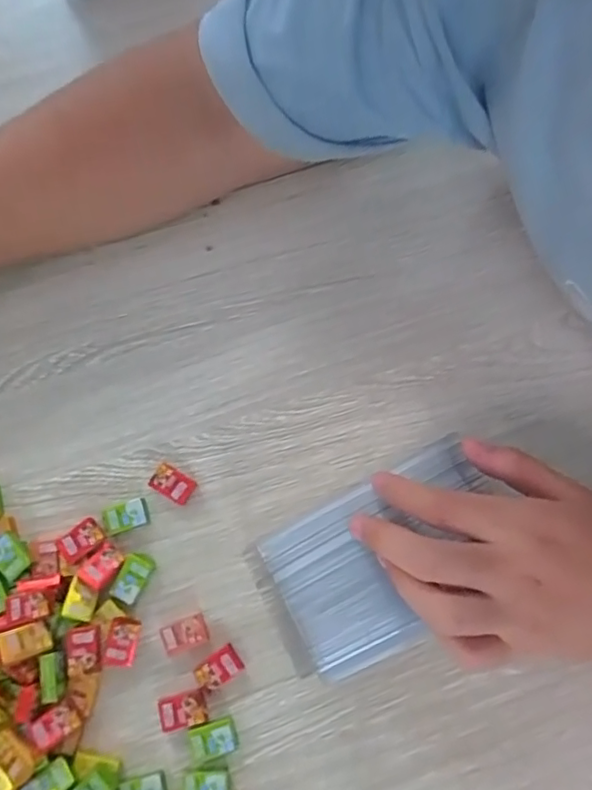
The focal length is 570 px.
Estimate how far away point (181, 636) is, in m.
0.34
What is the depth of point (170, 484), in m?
0.36
